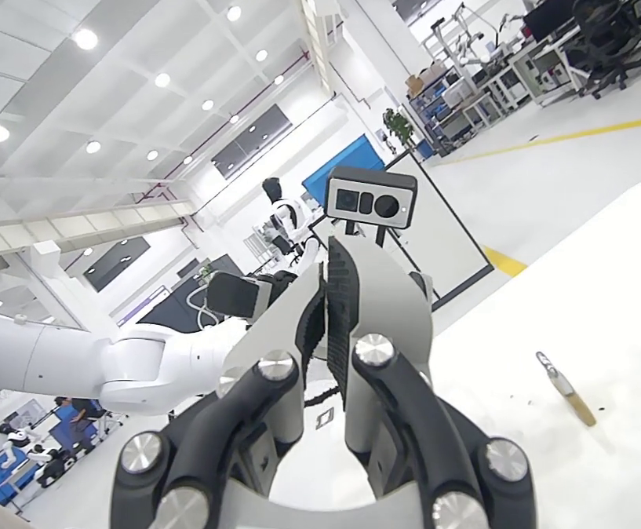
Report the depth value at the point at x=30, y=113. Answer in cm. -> 377.7cm from the camera.
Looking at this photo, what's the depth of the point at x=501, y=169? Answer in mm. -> Close to 4293mm.
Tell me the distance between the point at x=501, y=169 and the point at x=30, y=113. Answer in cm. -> Just about 530.6cm.
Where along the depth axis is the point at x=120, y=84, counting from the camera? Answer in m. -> Close to 4.494m.
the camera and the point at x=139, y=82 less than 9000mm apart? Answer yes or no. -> yes
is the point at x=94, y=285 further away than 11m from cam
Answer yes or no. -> no
